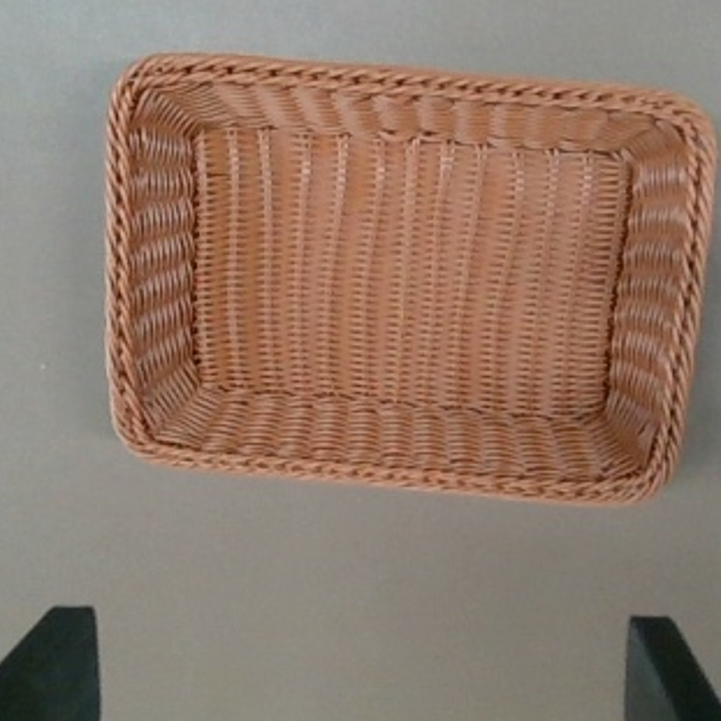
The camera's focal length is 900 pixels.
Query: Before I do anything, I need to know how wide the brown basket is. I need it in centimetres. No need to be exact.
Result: 24 centimetres.
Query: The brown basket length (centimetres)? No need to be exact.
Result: 34 centimetres.
